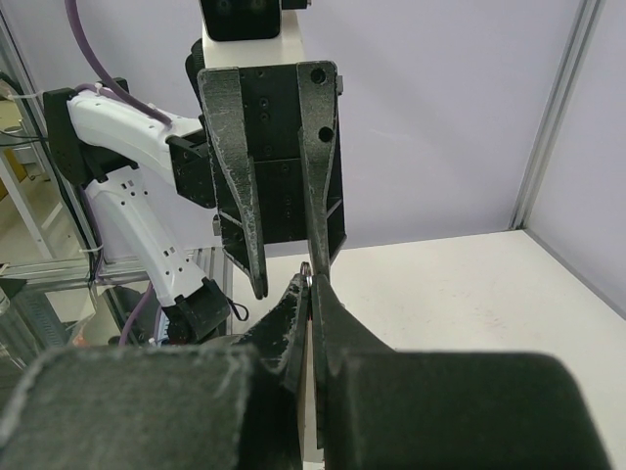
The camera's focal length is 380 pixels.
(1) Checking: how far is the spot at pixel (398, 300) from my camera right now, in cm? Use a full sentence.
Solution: The distance from the camera to the spot at pixel (398, 300) is 73.5 centimeters.
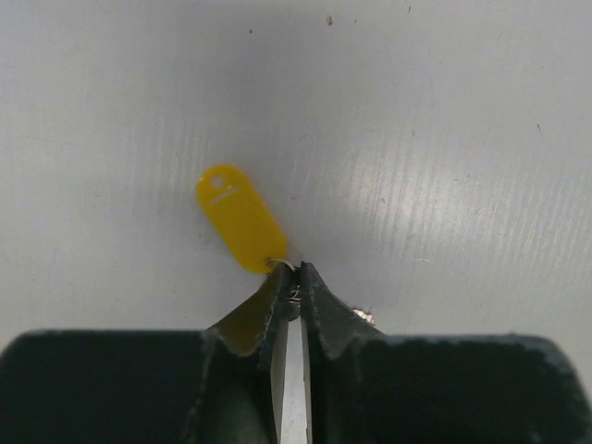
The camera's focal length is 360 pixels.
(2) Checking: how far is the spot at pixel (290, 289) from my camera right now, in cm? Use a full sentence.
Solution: The distance from the camera to the spot at pixel (290, 289) is 14.3 centimeters.
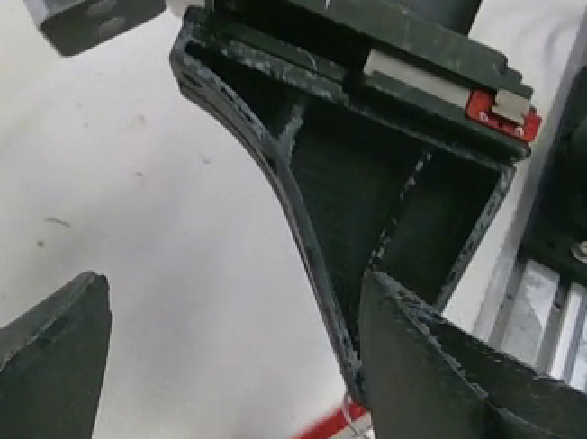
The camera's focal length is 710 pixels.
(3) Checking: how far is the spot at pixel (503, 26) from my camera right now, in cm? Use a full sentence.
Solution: The distance from the camera to the spot at pixel (503, 26) is 57.5 centimeters.
